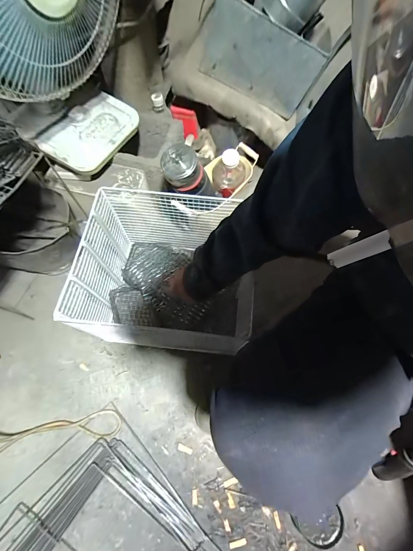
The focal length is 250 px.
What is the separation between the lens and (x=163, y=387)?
62.2 centimetres

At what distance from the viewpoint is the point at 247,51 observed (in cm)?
63.5

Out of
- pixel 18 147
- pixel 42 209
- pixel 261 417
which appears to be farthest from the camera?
pixel 42 209

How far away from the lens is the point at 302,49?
1.994ft

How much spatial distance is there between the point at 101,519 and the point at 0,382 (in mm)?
398

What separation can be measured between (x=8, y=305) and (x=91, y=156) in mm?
454

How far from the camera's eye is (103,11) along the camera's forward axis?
51.4cm

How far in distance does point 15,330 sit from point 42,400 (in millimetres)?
201

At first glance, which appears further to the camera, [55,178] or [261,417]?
[55,178]

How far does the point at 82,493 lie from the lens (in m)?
0.528

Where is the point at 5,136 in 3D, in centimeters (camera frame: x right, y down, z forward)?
(-36.9, -25.3, 47.1)

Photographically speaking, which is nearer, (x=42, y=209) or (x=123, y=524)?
(x=123, y=524)

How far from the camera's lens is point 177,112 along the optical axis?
2.529 feet

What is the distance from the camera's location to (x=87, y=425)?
578mm

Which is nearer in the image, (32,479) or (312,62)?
(32,479)

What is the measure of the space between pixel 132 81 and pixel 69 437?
3.153 feet

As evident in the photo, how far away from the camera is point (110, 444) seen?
56.4cm

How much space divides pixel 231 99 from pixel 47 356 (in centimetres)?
84.1

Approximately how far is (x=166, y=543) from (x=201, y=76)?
1.120 metres

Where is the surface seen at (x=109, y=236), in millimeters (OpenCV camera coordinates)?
(-236, -93, 615)

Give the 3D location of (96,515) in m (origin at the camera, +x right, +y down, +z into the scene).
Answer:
(-0.233, 0.508, 0.517)

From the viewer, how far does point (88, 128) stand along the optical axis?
0.626m

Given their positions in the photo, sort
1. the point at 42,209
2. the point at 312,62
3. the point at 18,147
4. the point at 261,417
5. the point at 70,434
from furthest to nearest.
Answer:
1. the point at 42,209
2. the point at 312,62
3. the point at 70,434
4. the point at 18,147
5. the point at 261,417
